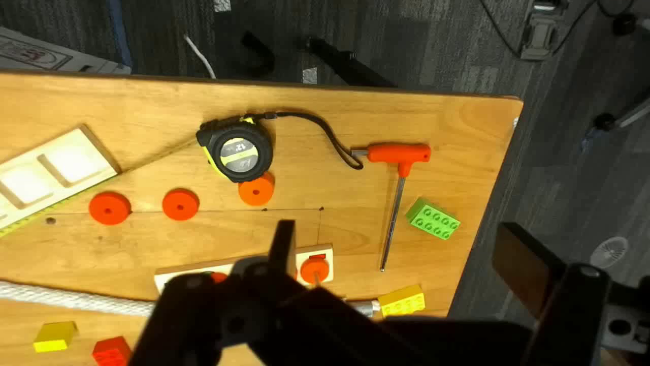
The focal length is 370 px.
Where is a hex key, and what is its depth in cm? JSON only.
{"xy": [398, 153], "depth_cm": 42.3}
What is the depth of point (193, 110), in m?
0.368
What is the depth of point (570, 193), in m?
1.800
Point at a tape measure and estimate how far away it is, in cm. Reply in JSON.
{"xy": [238, 153], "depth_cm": 36.2}
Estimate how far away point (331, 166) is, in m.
0.431
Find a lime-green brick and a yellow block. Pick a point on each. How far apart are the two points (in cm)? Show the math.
Lime-green brick: at (434, 219), depth ~ 48.0 cm
Yellow block: at (55, 335), depth ~ 44.2 cm
Offset in the image plane ~ 47.9 cm
Depth offset = 48.0 - 44.2 = 3.8 cm
Straight-line distance = sqrt(offset in the image plane**2 + depth offset**2) = sqrt(47.9**2 + 3.8**2) = 48.1 cm
